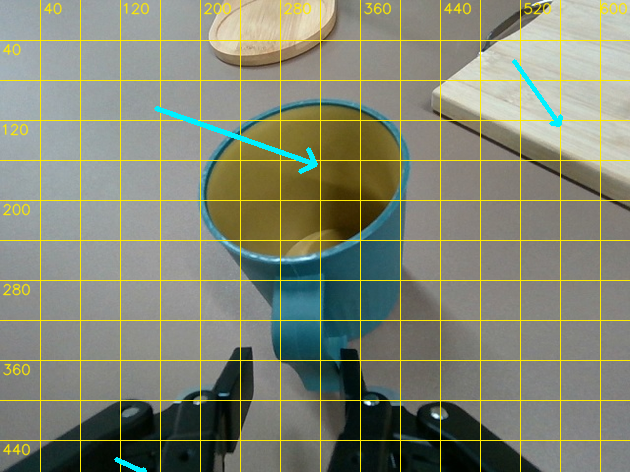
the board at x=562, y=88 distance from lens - 10.2 inches.
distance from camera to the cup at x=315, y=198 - 8.1 inches.
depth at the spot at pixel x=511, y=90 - 10.5 inches.
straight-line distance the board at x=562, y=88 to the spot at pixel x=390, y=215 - 8.5 inches.
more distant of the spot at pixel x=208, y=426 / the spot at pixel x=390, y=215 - The spot at pixel x=390, y=215.
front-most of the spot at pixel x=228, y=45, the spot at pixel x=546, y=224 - The spot at pixel x=546, y=224.
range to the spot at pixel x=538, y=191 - 9.3 inches.
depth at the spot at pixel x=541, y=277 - 8.1 inches.
